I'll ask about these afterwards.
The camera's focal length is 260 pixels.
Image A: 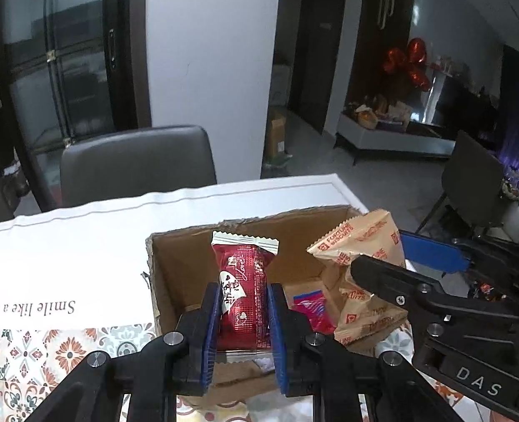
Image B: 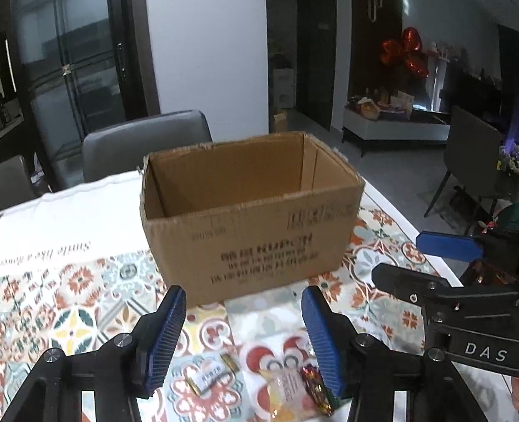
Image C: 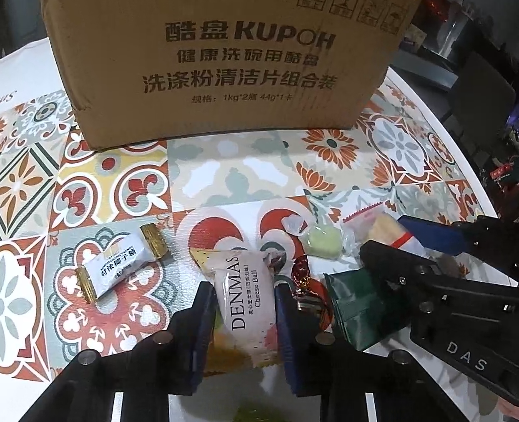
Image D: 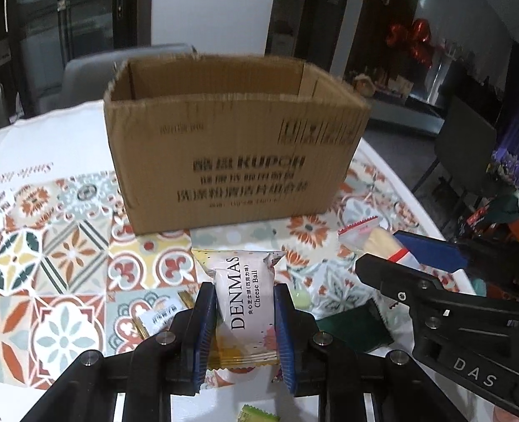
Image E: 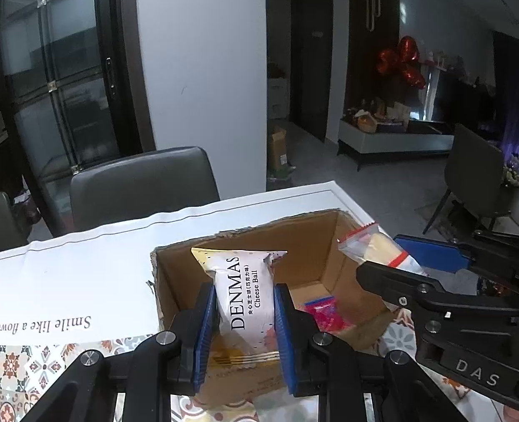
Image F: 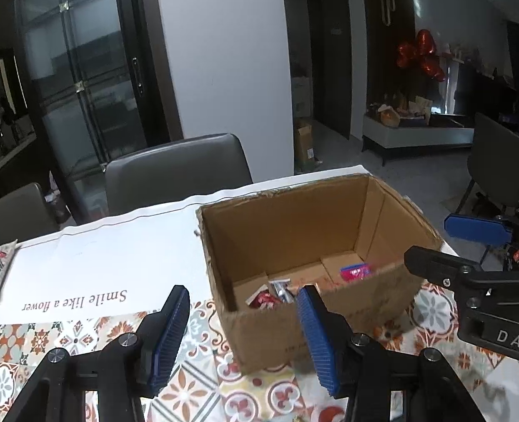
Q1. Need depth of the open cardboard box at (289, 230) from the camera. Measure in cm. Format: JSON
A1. {"result_cm": 33.3}

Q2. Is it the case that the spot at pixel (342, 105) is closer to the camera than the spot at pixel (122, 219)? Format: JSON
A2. {"result": false}

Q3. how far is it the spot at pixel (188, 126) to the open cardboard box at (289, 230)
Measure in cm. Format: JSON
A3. {"result_cm": 106.5}

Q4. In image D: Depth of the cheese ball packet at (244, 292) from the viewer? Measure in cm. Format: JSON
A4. {"result_cm": 11.0}

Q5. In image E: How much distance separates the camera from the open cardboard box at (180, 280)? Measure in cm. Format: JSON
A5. {"result_cm": 28.5}

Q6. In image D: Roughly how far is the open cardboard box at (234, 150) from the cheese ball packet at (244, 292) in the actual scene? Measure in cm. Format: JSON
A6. {"result_cm": 12.9}

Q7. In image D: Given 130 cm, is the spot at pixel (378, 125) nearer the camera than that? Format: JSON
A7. {"result": false}

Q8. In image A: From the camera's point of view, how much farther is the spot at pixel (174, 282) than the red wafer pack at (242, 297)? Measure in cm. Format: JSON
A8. {"result_cm": 16.3}

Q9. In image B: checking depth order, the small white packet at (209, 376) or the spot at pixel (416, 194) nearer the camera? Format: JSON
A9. {"result": "small white packet at (209, 376)"}

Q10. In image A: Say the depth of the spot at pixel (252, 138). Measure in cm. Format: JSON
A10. {"result_cm": 136.4}

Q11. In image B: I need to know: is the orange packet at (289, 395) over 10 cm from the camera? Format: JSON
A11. {"result": true}

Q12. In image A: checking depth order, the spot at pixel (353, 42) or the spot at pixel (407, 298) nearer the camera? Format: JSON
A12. {"result": "spot at pixel (407, 298)"}

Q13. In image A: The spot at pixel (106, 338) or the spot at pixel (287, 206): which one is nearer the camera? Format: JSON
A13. {"result": "spot at pixel (106, 338)"}

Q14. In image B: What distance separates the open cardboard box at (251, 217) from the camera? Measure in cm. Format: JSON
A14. {"result_cm": 23.5}

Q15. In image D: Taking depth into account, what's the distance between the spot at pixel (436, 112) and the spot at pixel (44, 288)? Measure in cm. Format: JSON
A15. {"result_cm": 345.9}

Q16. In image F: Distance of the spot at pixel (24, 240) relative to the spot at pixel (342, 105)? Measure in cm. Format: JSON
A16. {"result_cm": 303.3}

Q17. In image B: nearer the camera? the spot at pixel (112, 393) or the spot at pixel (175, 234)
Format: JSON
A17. {"result": "spot at pixel (112, 393)"}

